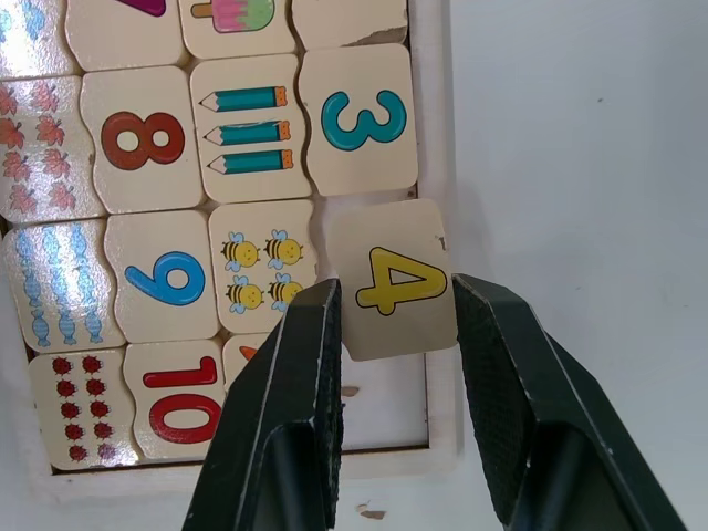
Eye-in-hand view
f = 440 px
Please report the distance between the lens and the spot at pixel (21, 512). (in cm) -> 13.7 cm
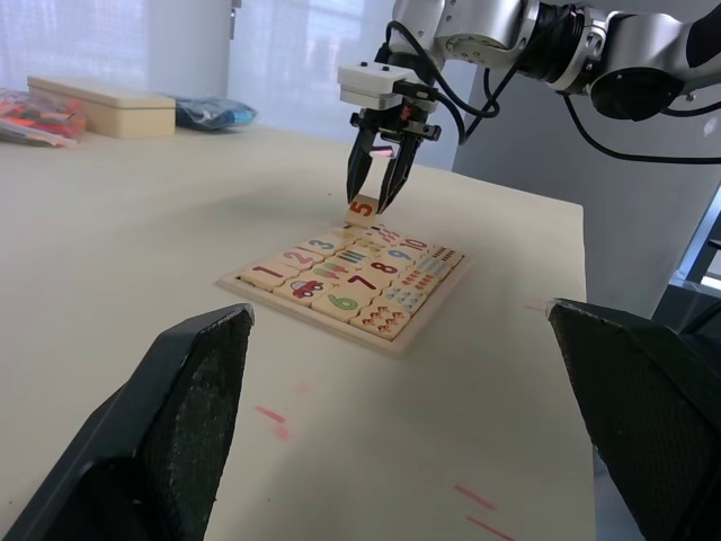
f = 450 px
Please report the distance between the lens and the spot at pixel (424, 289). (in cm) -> 32.2 cm
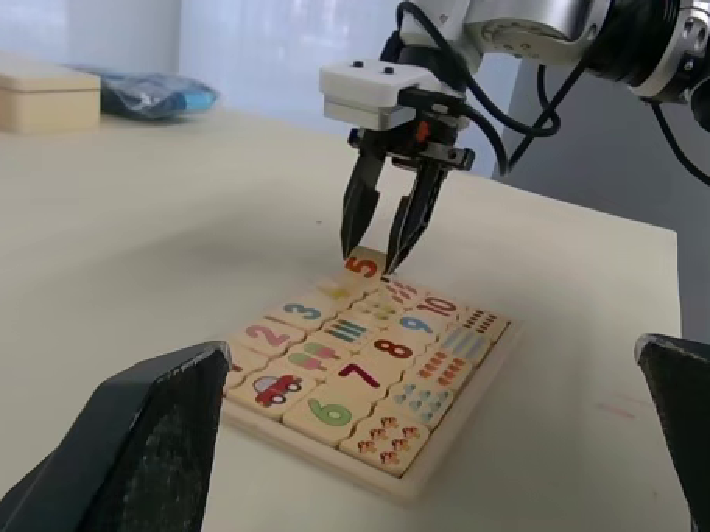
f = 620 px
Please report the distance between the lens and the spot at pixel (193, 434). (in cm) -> 8.3 cm
